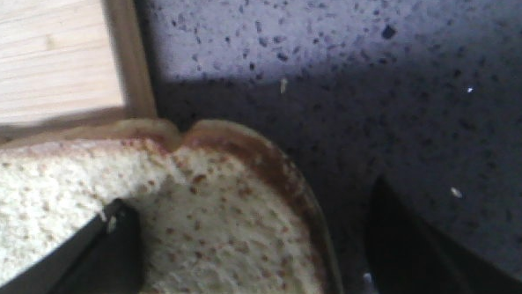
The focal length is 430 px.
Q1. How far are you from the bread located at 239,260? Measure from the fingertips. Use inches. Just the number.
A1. 0.4

